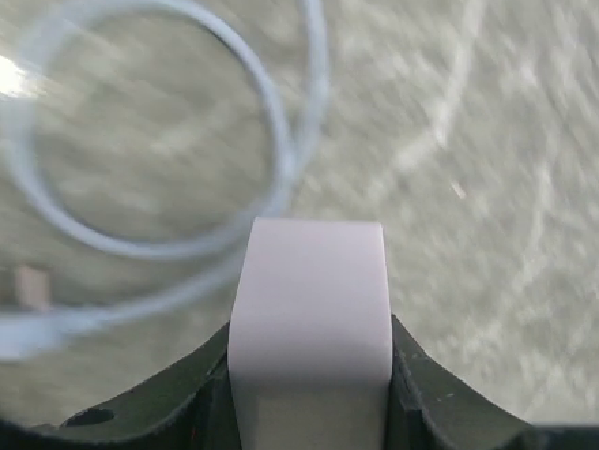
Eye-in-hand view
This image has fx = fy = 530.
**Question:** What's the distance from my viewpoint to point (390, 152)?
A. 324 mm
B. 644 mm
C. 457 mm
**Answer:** A. 324 mm

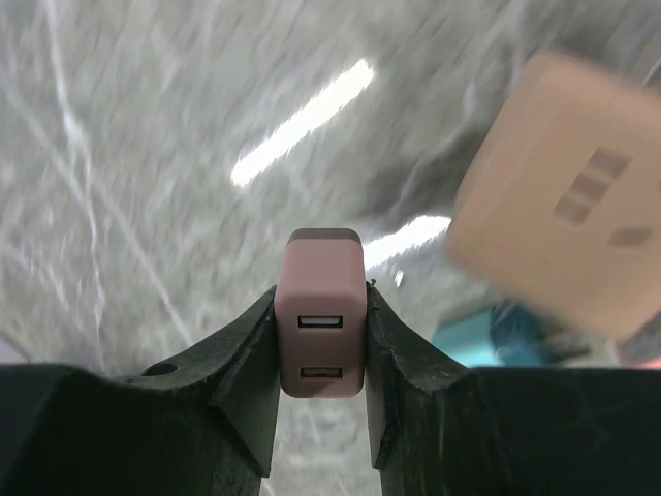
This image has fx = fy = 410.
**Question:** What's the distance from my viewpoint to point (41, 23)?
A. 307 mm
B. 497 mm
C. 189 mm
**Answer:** C. 189 mm

